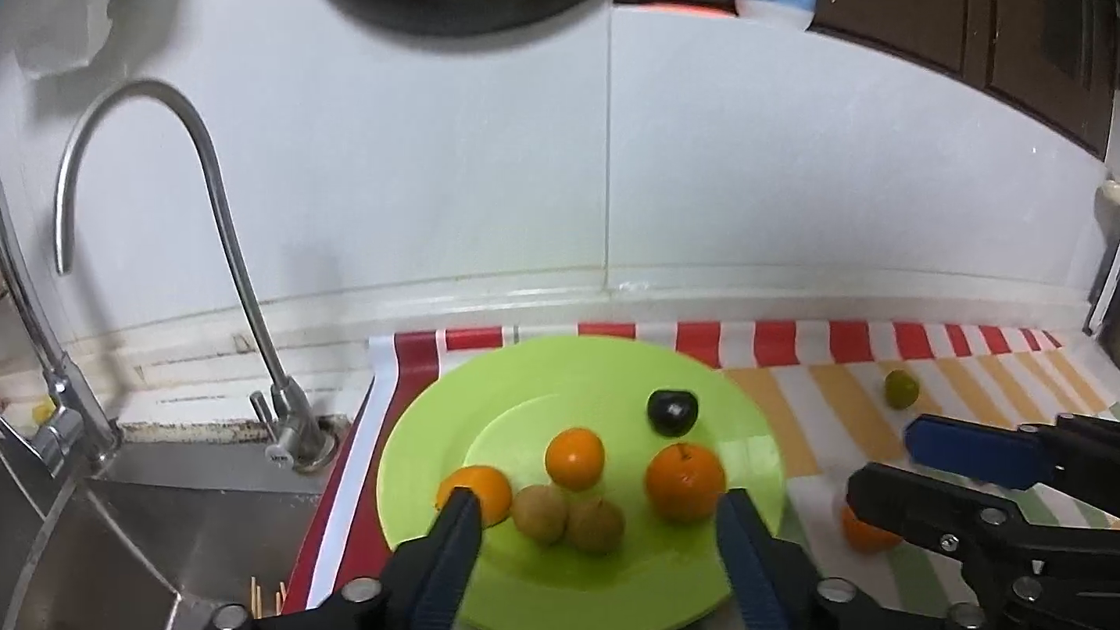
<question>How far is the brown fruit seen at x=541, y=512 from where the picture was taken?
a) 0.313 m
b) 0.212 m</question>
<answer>b) 0.212 m</answer>
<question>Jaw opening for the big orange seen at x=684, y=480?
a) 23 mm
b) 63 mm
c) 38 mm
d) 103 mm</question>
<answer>c) 38 mm</answer>
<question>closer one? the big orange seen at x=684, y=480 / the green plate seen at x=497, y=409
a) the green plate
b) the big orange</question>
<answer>b) the big orange</answer>
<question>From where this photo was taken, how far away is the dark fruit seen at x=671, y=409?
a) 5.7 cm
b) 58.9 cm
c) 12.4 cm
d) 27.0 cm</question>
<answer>d) 27.0 cm</answer>
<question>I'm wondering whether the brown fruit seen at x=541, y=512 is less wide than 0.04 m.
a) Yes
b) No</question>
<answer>a) Yes</answer>
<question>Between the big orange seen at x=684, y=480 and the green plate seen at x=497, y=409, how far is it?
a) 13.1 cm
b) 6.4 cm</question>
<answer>a) 13.1 cm</answer>
